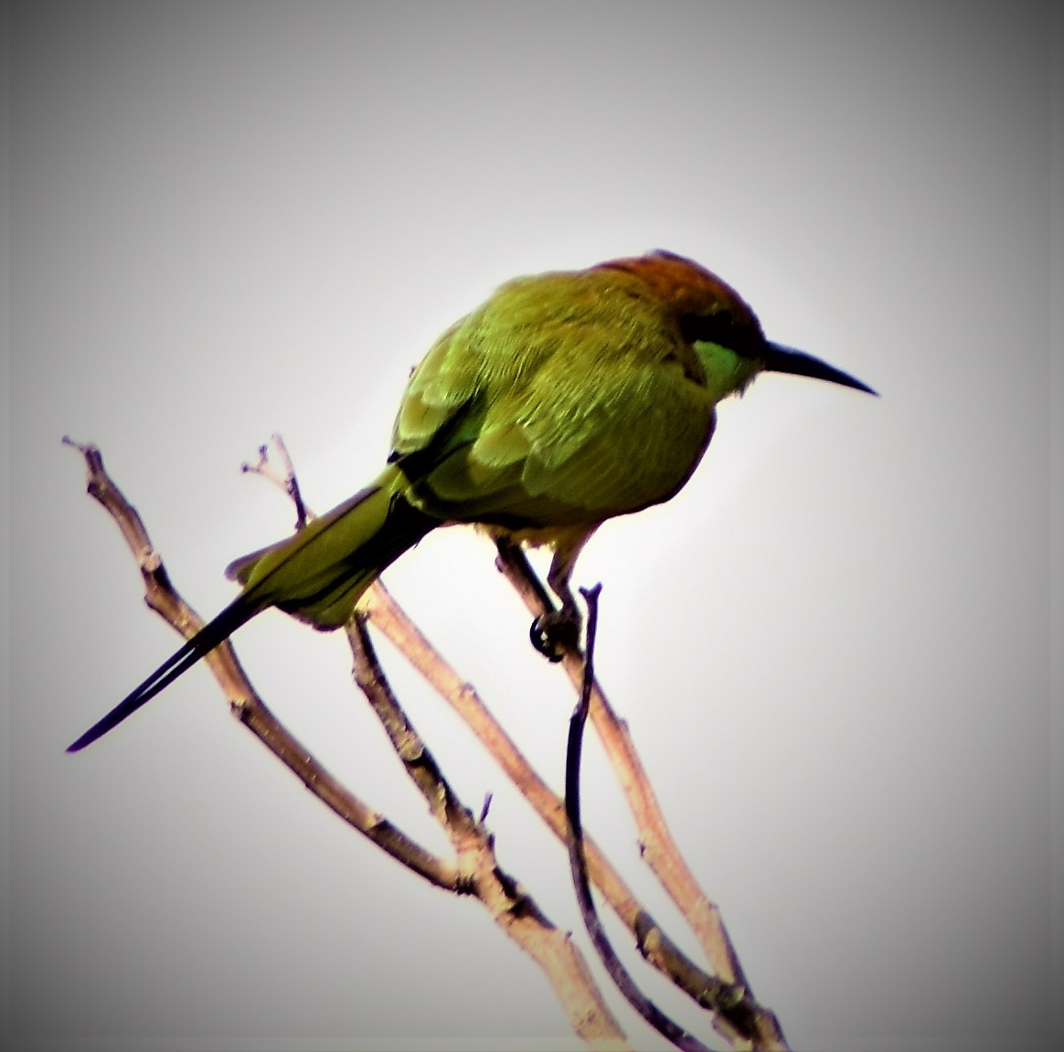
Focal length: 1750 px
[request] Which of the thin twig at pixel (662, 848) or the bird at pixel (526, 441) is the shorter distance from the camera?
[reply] Of the thin twig at pixel (662, 848) and the bird at pixel (526, 441), the shallower in depth is the thin twig.
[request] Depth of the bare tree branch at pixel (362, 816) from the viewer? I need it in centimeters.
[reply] The depth of the bare tree branch at pixel (362, 816) is 33.6 centimetres.
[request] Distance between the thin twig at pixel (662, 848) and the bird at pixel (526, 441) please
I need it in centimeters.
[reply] A straight line from the thin twig at pixel (662, 848) to the bird at pixel (526, 441) would be 11.3 centimetres long.
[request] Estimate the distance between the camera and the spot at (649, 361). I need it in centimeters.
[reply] Looking through the camera, the spot at (649, 361) is about 46.4 centimetres away.
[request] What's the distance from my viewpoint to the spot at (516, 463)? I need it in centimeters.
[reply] Relative to the camera, the spot at (516, 463) sits at a depth of 42.4 centimetres.
